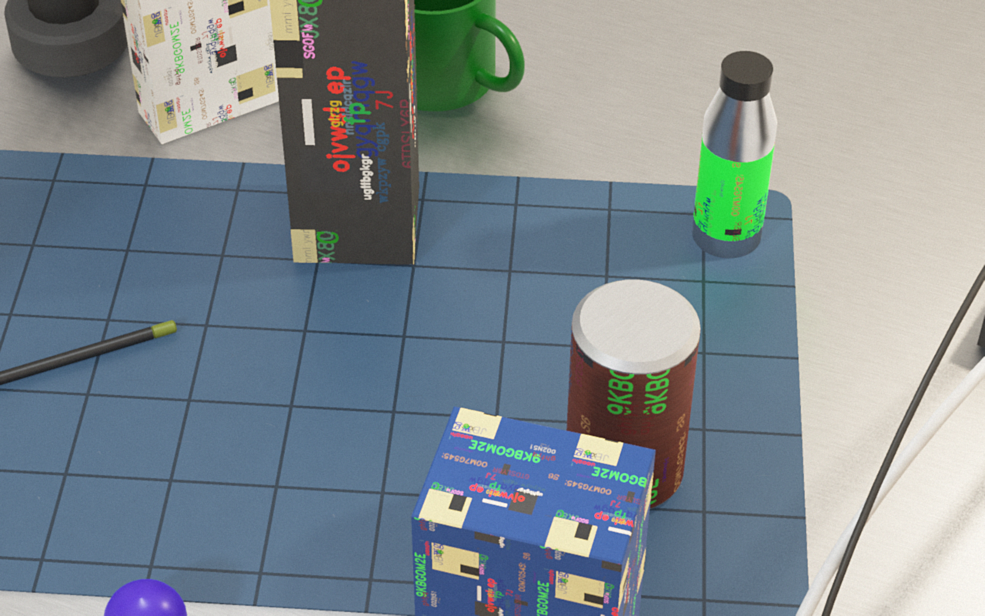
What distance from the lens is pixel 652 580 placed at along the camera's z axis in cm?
107.9

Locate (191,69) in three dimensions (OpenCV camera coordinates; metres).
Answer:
(-0.191, -0.151, 1.290)

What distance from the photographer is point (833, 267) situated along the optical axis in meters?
1.244

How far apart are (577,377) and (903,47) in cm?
46.5

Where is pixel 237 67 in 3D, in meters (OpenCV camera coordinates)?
(-0.164, -0.155, 1.309)

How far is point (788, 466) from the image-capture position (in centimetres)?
113.4

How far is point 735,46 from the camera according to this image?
1.391m

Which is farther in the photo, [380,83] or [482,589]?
[380,83]

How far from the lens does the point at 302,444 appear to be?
45.00 inches

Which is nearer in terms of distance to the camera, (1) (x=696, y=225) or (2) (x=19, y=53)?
(1) (x=696, y=225)

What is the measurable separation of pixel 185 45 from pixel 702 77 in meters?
0.348

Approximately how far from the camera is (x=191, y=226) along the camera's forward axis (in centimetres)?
126.4

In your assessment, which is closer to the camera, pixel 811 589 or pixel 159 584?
pixel 811 589

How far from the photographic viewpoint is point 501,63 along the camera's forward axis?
1.377m

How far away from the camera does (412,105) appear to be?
118.4 cm

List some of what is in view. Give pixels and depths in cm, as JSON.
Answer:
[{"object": "mug", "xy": [461, 53], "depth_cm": 131.3}]

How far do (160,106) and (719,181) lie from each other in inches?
14.26

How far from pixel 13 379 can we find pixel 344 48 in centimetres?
27.3
